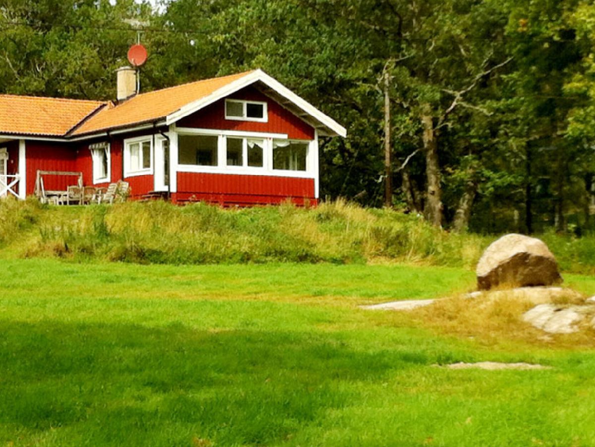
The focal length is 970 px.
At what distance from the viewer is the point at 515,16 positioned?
112ft

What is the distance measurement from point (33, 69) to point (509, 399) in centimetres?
5293

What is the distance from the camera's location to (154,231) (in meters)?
23.8

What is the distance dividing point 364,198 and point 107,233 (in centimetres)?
2560

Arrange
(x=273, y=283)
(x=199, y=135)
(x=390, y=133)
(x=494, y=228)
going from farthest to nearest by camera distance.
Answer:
(x=494, y=228) > (x=390, y=133) > (x=199, y=135) > (x=273, y=283)

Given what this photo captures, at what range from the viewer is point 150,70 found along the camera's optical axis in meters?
57.4

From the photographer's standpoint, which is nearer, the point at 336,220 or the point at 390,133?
the point at 336,220

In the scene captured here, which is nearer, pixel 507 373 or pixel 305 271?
pixel 507 373

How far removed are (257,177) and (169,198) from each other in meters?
3.57

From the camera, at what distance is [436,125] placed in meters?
43.2

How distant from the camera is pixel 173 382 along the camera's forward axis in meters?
8.86

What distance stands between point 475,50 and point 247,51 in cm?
1224

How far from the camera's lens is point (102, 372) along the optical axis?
9.15m

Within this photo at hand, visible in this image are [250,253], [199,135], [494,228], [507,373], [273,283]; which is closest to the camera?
[507,373]

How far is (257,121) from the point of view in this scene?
1418 inches

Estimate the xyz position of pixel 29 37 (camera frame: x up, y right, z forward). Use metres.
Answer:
(10.62, -15.39, 55.77)

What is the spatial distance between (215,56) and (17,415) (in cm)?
4907

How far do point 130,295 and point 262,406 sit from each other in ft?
27.5

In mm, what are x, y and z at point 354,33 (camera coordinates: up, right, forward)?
(8459, 2532, 43488)

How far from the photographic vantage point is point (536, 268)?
1546cm

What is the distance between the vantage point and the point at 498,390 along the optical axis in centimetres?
894

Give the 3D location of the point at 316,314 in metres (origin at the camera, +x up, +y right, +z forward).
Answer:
(-1.30, 0.27, 13.92)

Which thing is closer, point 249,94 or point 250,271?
point 250,271
